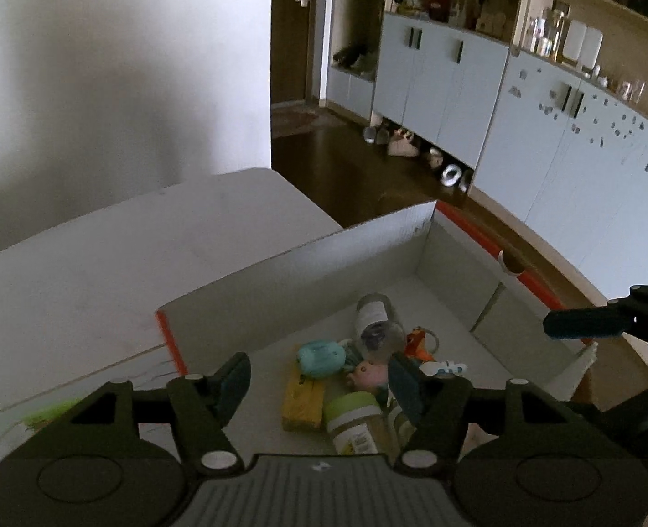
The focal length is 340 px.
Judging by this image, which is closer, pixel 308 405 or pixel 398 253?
pixel 308 405

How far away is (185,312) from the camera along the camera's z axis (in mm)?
230

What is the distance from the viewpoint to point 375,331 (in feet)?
0.910

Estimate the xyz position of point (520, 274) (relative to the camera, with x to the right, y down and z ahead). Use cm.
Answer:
(17.5, 0.8, 26.7)

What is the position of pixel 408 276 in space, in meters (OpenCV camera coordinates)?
(0.094, 0.014, 0.371)

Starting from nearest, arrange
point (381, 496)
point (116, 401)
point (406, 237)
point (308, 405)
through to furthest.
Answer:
1. point (381, 496)
2. point (116, 401)
3. point (308, 405)
4. point (406, 237)

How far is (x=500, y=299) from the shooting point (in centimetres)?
29.1

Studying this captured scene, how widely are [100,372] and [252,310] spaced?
0.611 ft

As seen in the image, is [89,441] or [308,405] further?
[308,405]

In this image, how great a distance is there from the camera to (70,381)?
10.49 inches

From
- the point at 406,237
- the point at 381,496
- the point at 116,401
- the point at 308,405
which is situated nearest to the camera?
the point at 381,496

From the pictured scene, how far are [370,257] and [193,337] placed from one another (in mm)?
174

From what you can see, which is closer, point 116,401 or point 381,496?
point 381,496

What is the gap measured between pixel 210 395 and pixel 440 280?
299 millimetres

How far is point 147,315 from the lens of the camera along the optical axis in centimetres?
33.7

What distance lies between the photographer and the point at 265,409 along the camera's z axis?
26.6 centimetres

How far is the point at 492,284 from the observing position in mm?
296

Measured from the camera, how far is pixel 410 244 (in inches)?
13.53

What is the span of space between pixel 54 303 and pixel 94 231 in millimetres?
140

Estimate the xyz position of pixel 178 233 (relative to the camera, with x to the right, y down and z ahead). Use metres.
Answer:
(-0.198, -0.042, 0.433)

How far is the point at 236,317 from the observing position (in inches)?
10.34

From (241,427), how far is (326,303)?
13.7 centimetres

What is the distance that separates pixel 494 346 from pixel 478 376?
0.036 m
